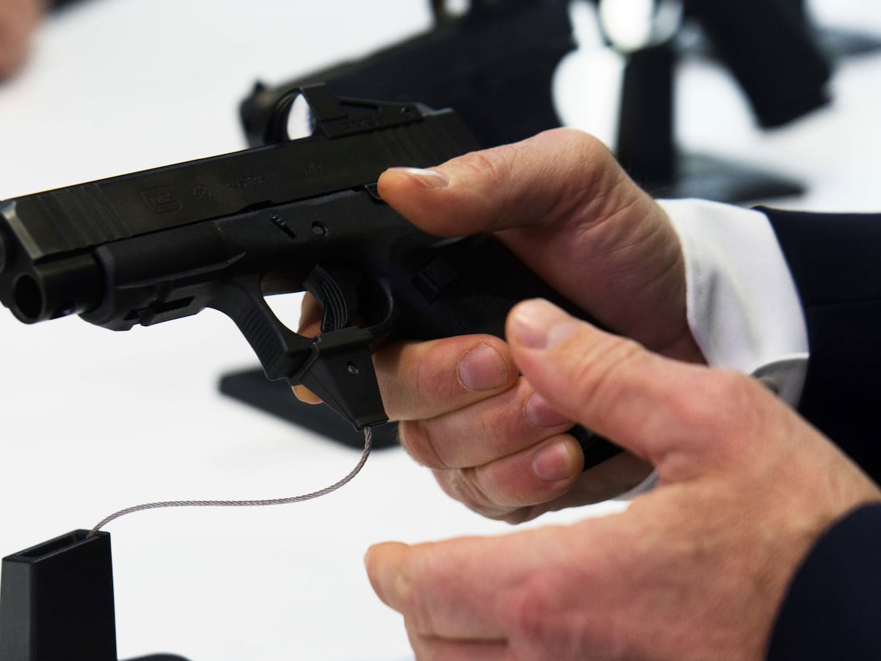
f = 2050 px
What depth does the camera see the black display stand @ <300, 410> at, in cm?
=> 70.1 cm
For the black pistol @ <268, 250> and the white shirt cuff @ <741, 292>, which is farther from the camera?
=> the white shirt cuff
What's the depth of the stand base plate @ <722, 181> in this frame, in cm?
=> 88.8 cm
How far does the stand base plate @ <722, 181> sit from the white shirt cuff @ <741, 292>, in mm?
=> 255 mm
